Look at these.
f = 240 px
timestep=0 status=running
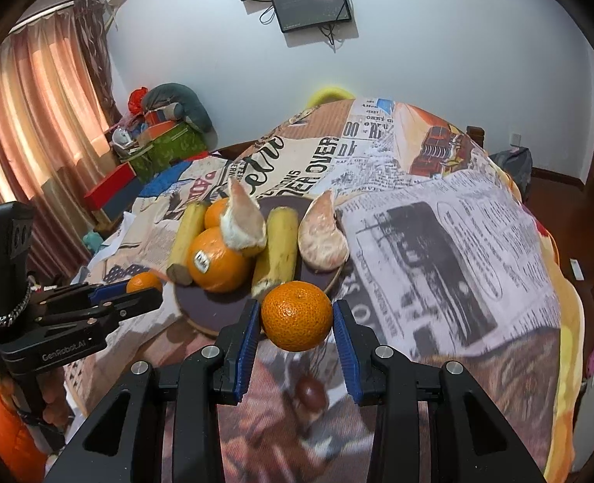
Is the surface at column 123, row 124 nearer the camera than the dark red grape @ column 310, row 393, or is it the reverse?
The dark red grape @ column 310, row 393

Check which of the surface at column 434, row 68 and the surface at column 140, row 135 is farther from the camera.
The surface at column 140, row 135

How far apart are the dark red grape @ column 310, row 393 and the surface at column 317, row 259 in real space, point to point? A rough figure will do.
11 cm

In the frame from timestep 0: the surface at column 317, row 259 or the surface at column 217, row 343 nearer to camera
The surface at column 217, row 343

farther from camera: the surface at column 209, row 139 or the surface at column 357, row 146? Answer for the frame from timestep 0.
The surface at column 209, row 139

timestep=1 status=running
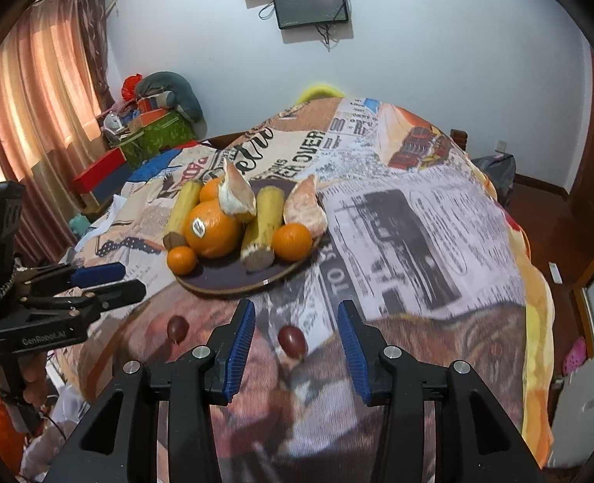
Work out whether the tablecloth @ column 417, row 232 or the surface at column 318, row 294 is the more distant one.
The tablecloth @ column 417, row 232

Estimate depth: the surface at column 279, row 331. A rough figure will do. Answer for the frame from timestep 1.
17 cm

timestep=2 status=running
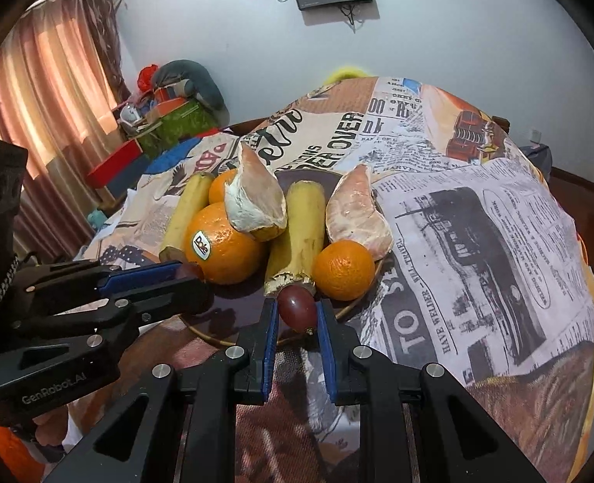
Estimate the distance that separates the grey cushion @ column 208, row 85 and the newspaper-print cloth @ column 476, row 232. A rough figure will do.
170 cm

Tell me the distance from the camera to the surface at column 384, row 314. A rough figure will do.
14 cm

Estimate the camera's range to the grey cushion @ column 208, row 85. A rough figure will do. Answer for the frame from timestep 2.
128 cm

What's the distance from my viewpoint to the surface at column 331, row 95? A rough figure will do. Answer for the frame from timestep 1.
125 cm

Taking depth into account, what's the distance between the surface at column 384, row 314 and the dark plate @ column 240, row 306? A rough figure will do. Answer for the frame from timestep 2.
10 cm

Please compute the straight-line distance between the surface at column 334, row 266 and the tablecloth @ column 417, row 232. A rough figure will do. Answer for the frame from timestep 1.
11 cm

